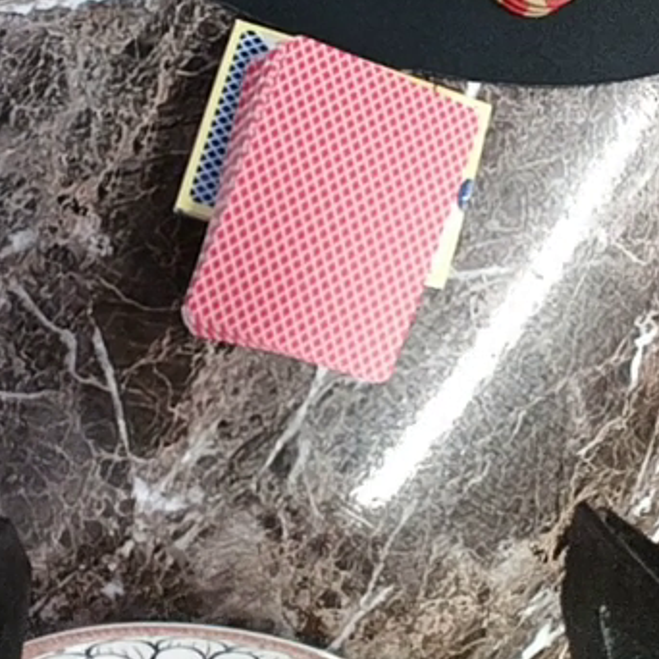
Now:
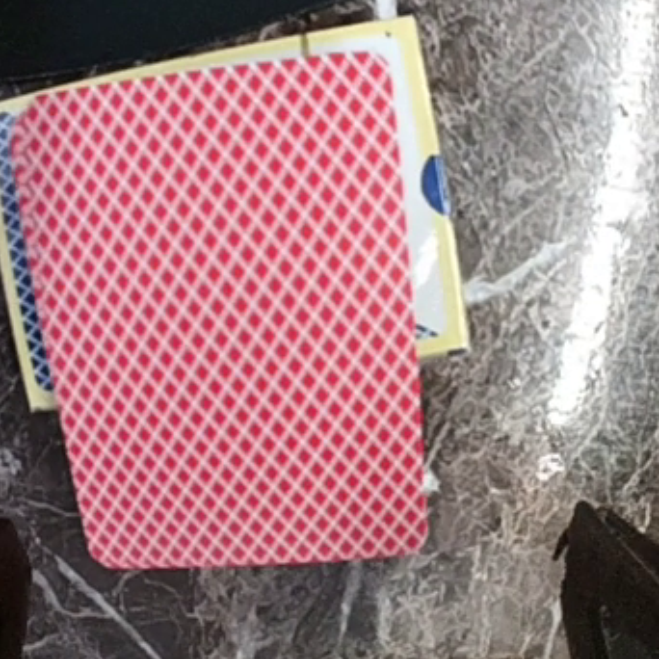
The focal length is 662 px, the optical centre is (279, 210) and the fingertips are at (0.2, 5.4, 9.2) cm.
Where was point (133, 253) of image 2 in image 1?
[306, 150]
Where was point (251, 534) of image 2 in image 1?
[299, 341]
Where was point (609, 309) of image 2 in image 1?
[514, 321]
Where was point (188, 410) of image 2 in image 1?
[295, 257]
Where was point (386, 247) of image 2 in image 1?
[435, 219]
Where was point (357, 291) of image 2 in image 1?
[411, 236]
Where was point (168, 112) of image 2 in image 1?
[360, 90]
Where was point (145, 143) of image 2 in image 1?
[340, 98]
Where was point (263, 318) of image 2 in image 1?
[359, 226]
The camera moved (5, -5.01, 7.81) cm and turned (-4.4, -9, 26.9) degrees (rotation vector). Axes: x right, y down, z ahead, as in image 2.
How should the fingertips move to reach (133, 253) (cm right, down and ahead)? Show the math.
Same point in image 1: (306, 150)
Lens distortion: small
Corrected for the turn = (306, 150) rotated by (4.4, 9, -26.9) degrees = (366, 68)
Disparity in x = 366 - 133 = 233 px
Pixels from centre = 366 - 279 = 87 px
Depth = (focal length × move right - pixels from centre × move ahead) / disparity = (662 × 5 - 87 × 7.81) / 233 = (3310 - 679.47) / 233 = 2630.53 / 233 = 11.3 cm
Right of the camera = (x - centre x) × depth / focal length = (133 - 279) × 11.3 / 662 = -2.5 cm
Down from the camera = (y - centre y) × depth / focal length = (253 - 210) × 11.3 / 662 = 0.7 cm
From the fingertips = (right, down, depth) - fingertips = (-2.5, 0.7, 11.3) - (0.2, 5.4, 9.2) = (-2.7, -4.7, 2.1) cm
Between the fingers? no
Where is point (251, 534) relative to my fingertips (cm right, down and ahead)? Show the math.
Same point in image 1: (299, 341)
Lens distortion: too large to triangulate
Depth ≈ 10.9 cm
Right of the camera ≈ -0.5 cm
Down from the camera ≈ 5.8 cm
From the fingertips = (right, down, depth) - fingertips = (-0.5, 5.8, 10.9) - (0.2, 5.4, 9.2) = (-0.7, 0.4, 1.7) cm
Between the fingers? maybe
